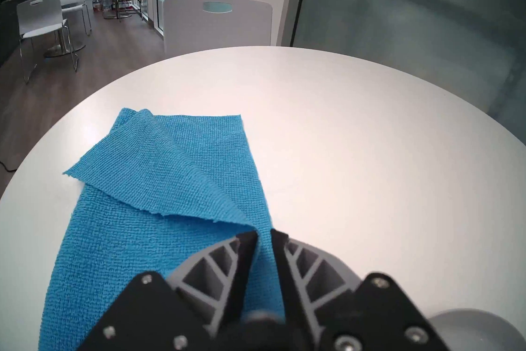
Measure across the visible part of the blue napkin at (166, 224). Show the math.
Physical size ≈ 14.5 cm
Edges: (56, 257), (263, 195)
Size in the image = √((263 − 56)² + (257 − 195)²) = 216 px
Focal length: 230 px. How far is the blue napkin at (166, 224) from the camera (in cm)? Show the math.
Depth = focal length × physical size / size in the image = 230 × 14.5 / 216 = 15.4 cm
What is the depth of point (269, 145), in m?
0.235
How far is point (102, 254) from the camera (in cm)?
12.4
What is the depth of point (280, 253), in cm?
10.2
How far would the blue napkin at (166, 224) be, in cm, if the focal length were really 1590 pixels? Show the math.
Depth = focal length × physical size / size in the image = 1590 × 14.5 / 216 = 106.7 cm
